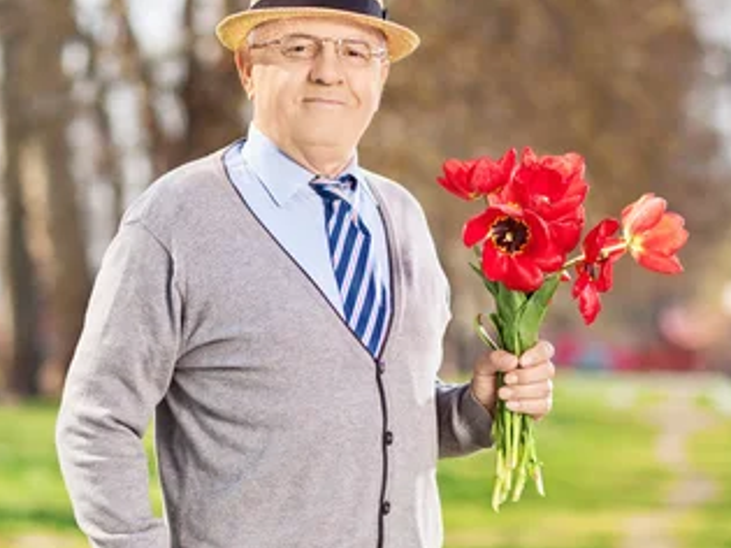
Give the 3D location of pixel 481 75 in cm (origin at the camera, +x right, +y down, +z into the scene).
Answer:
(124, -212, 2279)

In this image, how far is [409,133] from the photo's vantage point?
25492 millimetres

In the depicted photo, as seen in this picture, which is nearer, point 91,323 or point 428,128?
point 91,323

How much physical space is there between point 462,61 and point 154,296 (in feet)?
60.5

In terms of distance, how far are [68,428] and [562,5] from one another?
18.6m

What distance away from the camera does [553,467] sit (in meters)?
25.9

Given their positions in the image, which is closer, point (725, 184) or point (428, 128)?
point (428, 128)

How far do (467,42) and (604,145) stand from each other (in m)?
2.95

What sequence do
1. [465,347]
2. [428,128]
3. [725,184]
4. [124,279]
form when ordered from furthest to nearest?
[465,347], [725,184], [428,128], [124,279]

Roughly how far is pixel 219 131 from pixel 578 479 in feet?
21.8

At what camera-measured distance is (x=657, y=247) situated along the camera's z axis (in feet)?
14.5

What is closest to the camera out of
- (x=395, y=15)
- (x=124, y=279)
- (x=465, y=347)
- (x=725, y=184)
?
(x=124, y=279)

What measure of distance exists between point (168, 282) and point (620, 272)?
30323mm

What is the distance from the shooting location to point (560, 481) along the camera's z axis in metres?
23.9

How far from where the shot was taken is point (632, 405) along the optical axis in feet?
184

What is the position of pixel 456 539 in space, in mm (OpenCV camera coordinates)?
(704, 2070, 16607)

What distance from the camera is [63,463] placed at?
4074mm

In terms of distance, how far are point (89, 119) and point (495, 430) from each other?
27.5 metres

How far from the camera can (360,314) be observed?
4.10 metres

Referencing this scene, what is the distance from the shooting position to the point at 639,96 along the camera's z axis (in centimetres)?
2467

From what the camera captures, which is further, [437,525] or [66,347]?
[66,347]

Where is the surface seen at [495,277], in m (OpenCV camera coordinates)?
(0.26, 0.01, 4.28)

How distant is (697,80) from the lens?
31.9 metres
